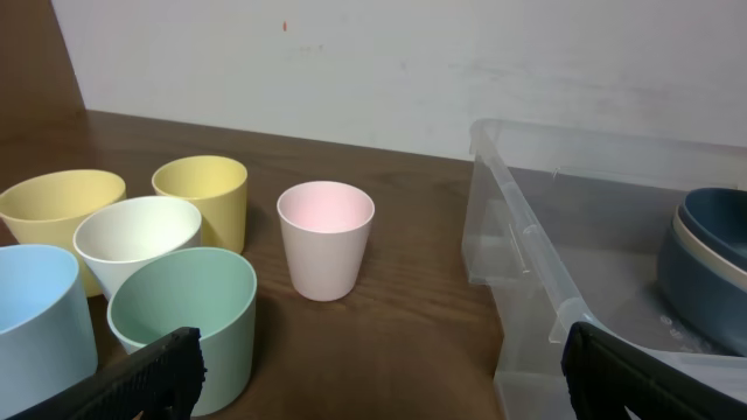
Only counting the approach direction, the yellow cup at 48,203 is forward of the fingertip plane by 0.203m.
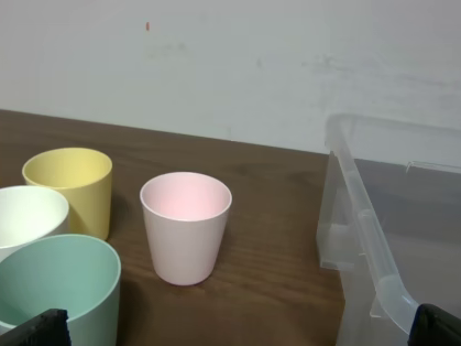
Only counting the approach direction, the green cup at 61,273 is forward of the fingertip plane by 0.134m.
